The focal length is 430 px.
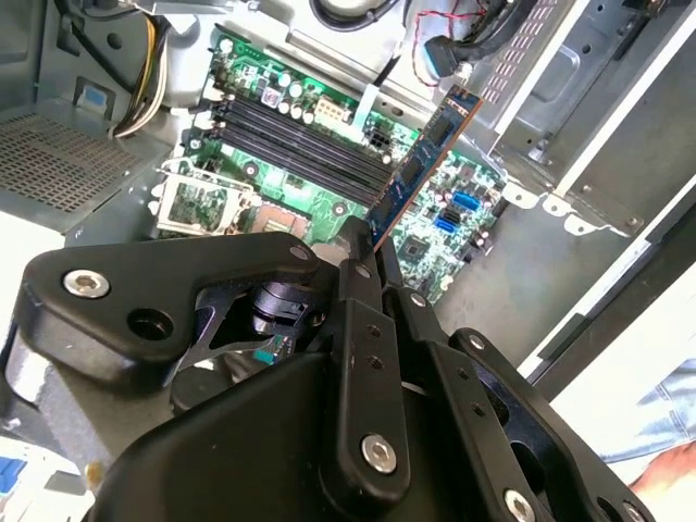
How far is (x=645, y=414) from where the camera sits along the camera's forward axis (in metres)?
0.78

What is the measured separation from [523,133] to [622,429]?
72.5 cm

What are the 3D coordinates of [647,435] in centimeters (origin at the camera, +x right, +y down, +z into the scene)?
(54.6, 31.8, 77.3)

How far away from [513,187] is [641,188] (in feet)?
0.32

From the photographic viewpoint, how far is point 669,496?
2.379 ft

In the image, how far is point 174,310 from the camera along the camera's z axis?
7.4 cm

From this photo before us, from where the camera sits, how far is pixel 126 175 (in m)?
0.26

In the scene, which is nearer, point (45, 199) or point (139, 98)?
point (45, 199)

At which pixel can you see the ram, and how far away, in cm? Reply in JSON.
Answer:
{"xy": [422, 163], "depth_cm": 14.1}

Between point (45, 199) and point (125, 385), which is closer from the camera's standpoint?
point (125, 385)

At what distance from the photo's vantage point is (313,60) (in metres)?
0.30

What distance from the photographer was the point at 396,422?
0.07m

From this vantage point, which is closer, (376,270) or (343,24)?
(376,270)

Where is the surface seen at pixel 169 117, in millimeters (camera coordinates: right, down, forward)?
(-131, -105, 316)

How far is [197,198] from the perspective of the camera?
0.34 metres

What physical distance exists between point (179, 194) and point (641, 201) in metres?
0.31

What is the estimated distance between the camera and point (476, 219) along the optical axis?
1.151ft

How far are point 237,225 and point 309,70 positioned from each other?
13.1cm
